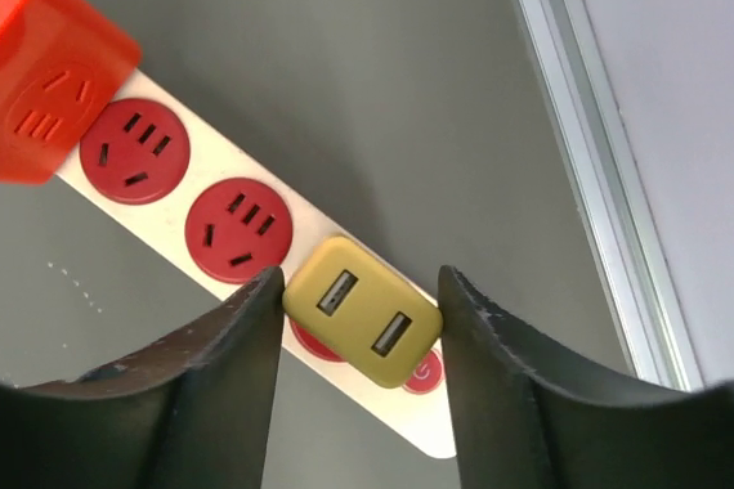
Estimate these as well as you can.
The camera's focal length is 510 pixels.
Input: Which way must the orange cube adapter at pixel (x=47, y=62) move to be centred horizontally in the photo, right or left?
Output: Right
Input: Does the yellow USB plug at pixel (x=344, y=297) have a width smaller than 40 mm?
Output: Yes
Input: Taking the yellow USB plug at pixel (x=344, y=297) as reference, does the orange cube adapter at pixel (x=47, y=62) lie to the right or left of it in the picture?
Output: Left
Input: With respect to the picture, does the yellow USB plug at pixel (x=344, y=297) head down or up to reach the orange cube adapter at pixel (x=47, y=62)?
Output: Up
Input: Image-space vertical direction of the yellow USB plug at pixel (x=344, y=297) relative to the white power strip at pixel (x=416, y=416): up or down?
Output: Up
